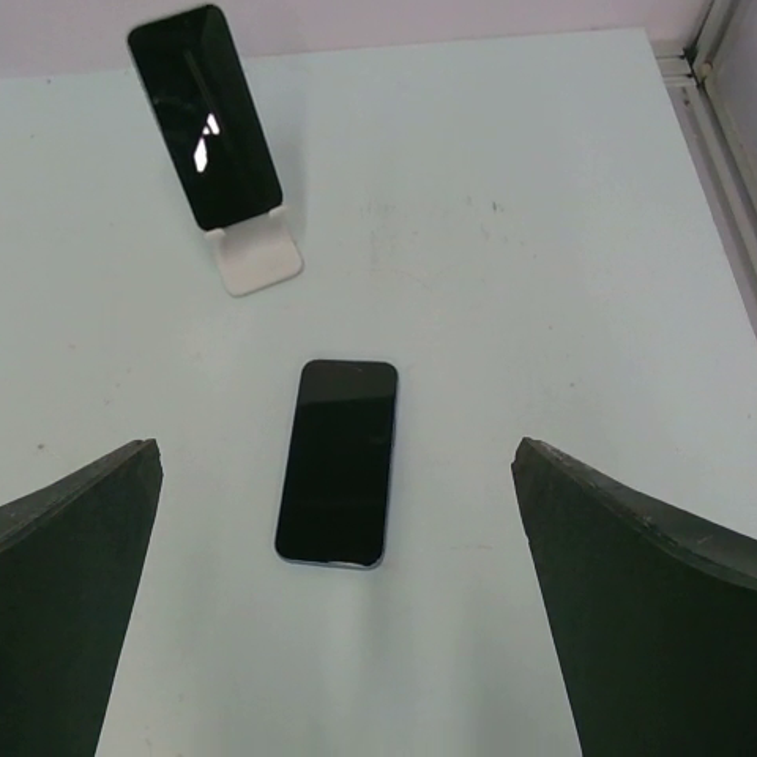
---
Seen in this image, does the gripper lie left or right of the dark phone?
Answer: right
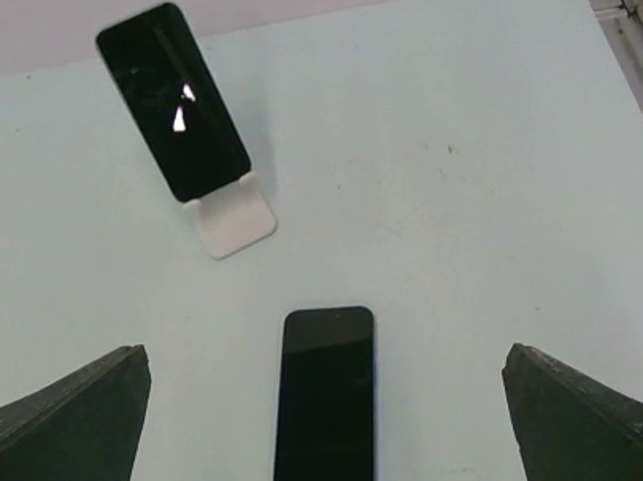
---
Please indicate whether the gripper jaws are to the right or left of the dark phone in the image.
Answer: right
